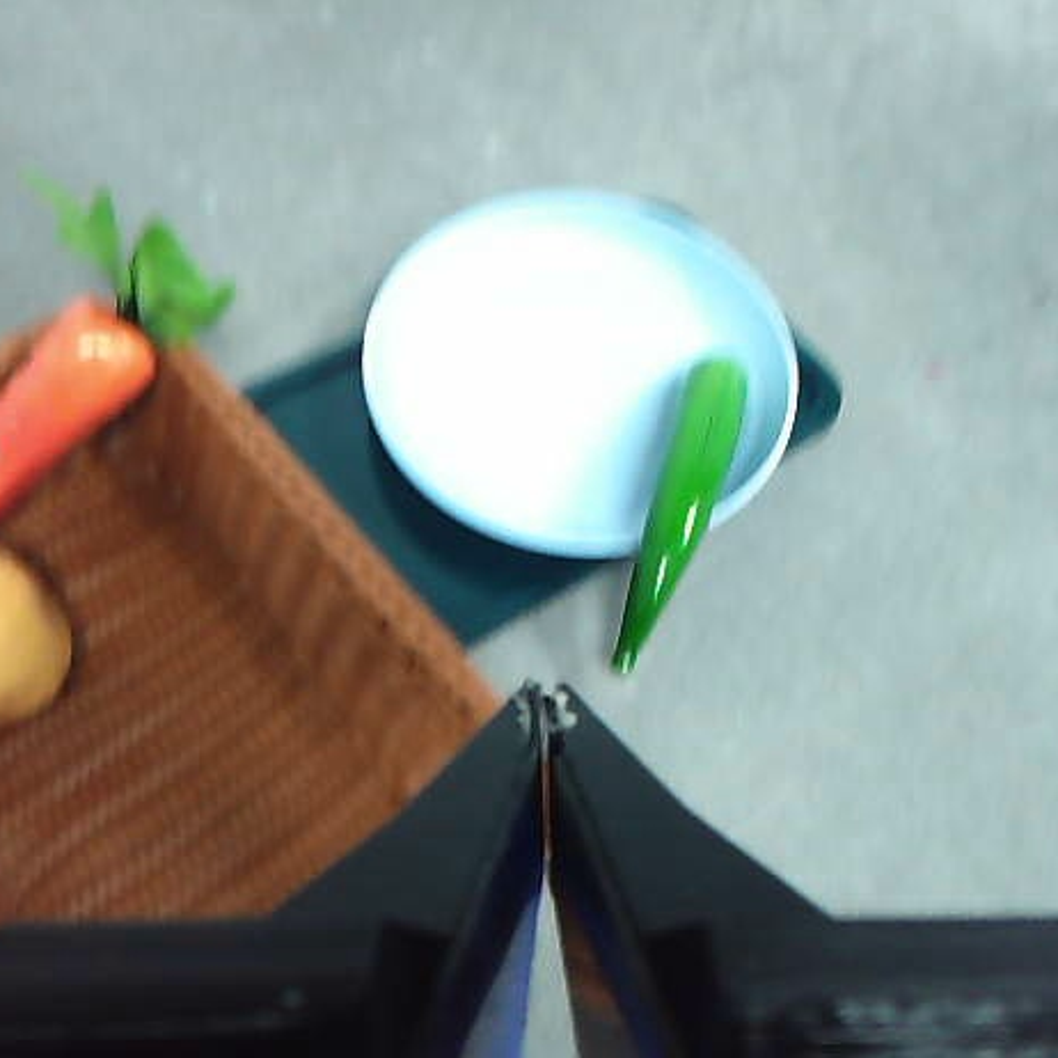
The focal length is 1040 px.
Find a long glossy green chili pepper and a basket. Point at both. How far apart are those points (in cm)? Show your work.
Long glossy green chili pepper: pixel (715, 395), depth ≈ 46.5 cm
Basket: pixel (266, 692), depth ≈ 40.4 cm
Difference in the image plane ≈ 22.1 cm
Depth difference = 46.5 - 40.4 = 6.1 cm
Total distance = √(difference in the image plane² + depth difference²) = √(22.1² + 6.1²) = 22.9 cm
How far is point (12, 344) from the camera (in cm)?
41.2
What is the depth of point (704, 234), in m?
0.555
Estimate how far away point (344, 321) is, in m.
0.509
